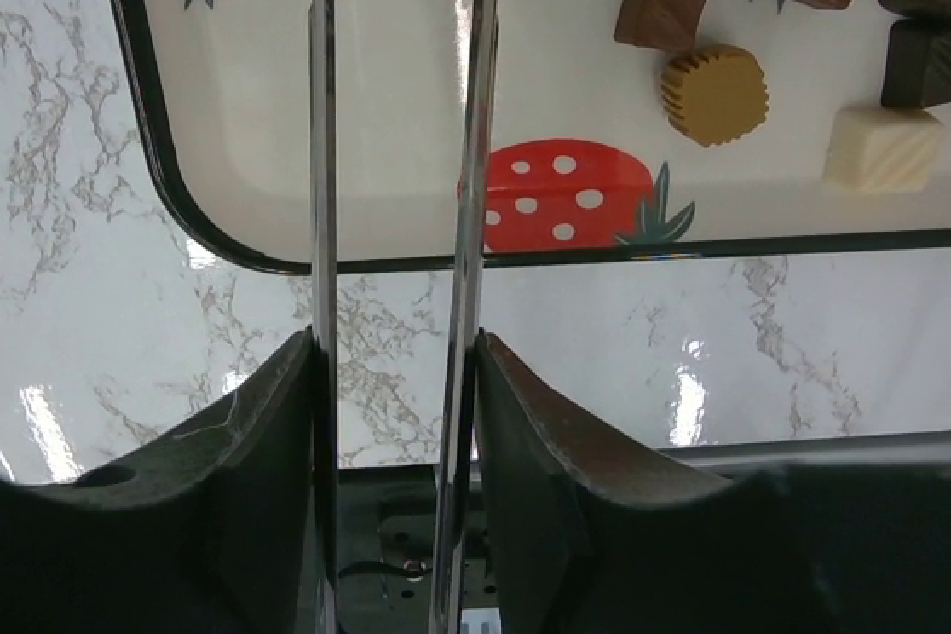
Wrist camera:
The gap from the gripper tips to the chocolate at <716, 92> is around 5 inches.
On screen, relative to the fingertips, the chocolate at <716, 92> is higher.
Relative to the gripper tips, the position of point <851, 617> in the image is lower.
